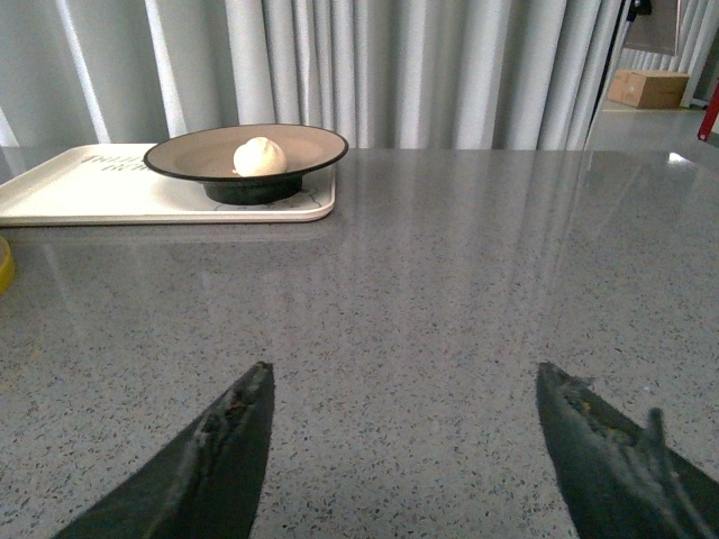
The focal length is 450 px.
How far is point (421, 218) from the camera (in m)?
0.470
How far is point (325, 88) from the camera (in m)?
0.671
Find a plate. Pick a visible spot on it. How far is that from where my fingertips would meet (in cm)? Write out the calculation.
Where the fingertips would meet: pixel (394, 375), depth ≈ 10.0 cm
Plate: pixel (198, 156), depth ≈ 53.9 cm
Forward = object depth − fingertip depth = 53.9 − 10.0 = 43.9 cm
Right of the fingertips ≈ -20.3 cm
Down from the fingertips ≈ -16.6 cm
Total distance = √(forward² + right² + down²) = √(43.9² + (-20.3)² + (-16.6)²) = 51.1 cm
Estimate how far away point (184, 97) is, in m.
0.671
